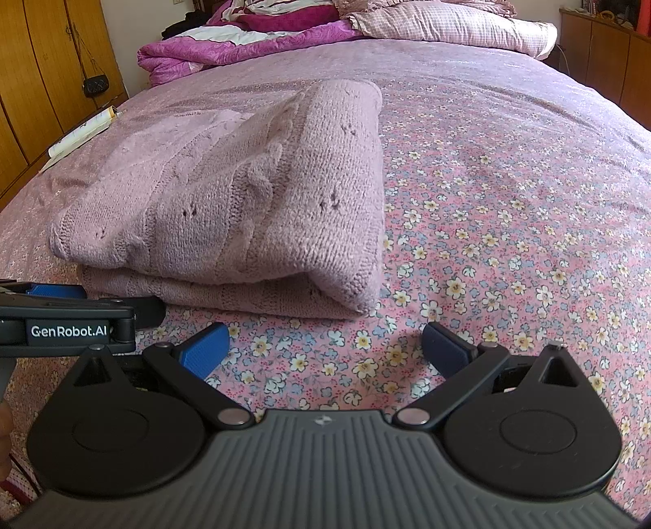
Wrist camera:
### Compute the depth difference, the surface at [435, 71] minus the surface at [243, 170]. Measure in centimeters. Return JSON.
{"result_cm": 36}

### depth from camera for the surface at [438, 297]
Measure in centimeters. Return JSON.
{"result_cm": 16}

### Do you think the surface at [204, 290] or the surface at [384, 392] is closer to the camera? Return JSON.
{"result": "surface at [384, 392]"}

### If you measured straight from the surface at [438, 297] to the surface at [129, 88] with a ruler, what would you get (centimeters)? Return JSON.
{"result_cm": 300}

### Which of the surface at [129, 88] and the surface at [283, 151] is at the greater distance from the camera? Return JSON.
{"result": "surface at [129, 88]"}

